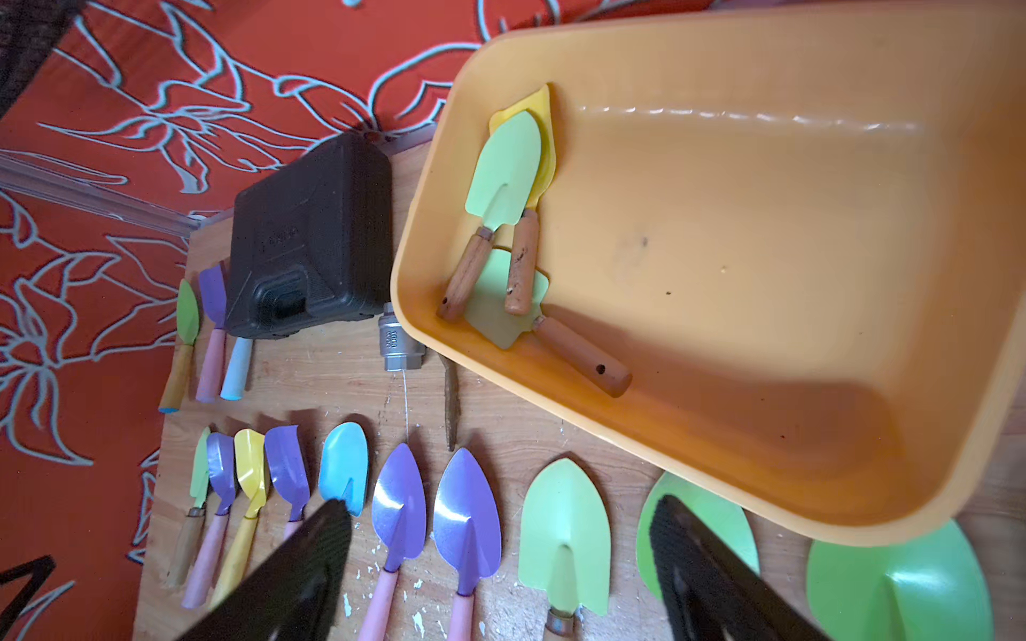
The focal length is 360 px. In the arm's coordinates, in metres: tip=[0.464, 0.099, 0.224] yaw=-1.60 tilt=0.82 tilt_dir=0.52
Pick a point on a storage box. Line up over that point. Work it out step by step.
Storage box: at (749, 249)
Spot straight below the gripper: (615, 450)
Gap right in the picture ≈ 0.084 m
Gap up in the picture ≈ 0.123 m
Picture right, in the arm's axes = (cos(yaw), sin(yaw)) = (cos(-1.60), sin(-1.60)) = (-0.029, -1.000)
Picture up, in the arm's axes = (-sin(yaw), cos(yaw)) = (1.000, -0.029)
Move = gap right * picture right + gap up * picture up = 0.084 * (-0.029, -1.000) + 0.123 * (1.000, -0.029) = (0.121, -0.088) m
Goal = tip + move = (0.464, 0.099) + (0.121, -0.088) = (0.585, 0.011) m
Length of the move = sqrt(0.121^2 + (-0.088)^2) = 0.150 m
Lined up to begin with (within 0.02 m)? 0.150 >= 0.02, so no
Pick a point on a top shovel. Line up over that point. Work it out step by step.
Top shovel: at (502, 171)
Spot straight below the gripper: (615, 450)
Gap right in the picture ≈ -0.101 m
Gap up in the picture ≈ 0.220 m
Picture right, in the arm's axes = (cos(yaw), sin(yaw)) = (cos(-1.60), sin(-1.60)) = (-0.029, -1.000)
Picture up, in the arm's axes = (-sin(yaw), cos(yaw)) = (1.000, -0.029)
Move = gap right * picture right + gap up * picture up = -0.101 * (-0.029, -1.000) + 0.220 * (1.000, -0.029) = (0.223, 0.095) m
Goal = tip + move = (0.464, 0.099) + (0.223, 0.095) = (0.687, 0.194) m
Length of the move = sqrt(0.223^2 + 0.095^2) = 0.242 m
Lined up to begin with (within 0.02 m)? 0.242 >= 0.02, so no
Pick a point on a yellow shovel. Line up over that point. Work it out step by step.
Yellow shovel: at (541, 107)
Spot straight below the gripper: (615, 450)
Gap right in the picture ≈ -0.058 m
Gap up in the picture ≈ 0.264 m
Picture right, in the arm's axes = (cos(yaw), sin(yaw)) = (cos(-1.60), sin(-1.60)) = (-0.029, -1.000)
Picture up, in the arm's axes = (-sin(yaw), cos(yaw)) = (1.000, -0.029)
Move = gap right * picture right + gap up * picture up = -0.058 * (-0.029, -1.000) + 0.264 * (1.000, -0.029) = (0.266, 0.050) m
Goal = tip + move = (0.464, 0.099) + (0.266, 0.050) = (0.730, 0.149) m
Length of the move = sqrt(0.266^2 + 0.050^2) = 0.271 m
Lined up to begin with (within 0.02 m)? 0.271 >= 0.02, so no
